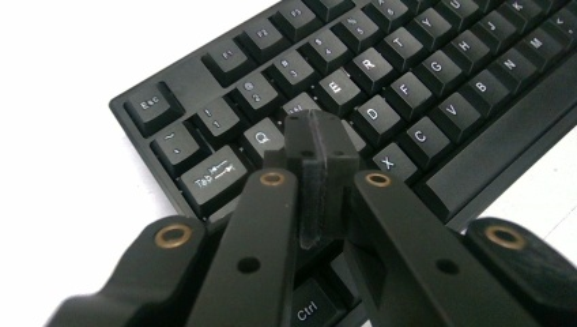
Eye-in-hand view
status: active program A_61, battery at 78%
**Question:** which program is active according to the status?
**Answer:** A_61

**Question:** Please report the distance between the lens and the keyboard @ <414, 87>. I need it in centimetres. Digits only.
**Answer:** 12.3

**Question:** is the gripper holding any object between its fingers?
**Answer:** no, nothing

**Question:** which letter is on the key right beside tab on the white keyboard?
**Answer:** q, but the keyboard is black

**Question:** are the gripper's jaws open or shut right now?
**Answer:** shut

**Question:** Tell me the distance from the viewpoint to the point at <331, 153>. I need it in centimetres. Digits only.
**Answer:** 8.1

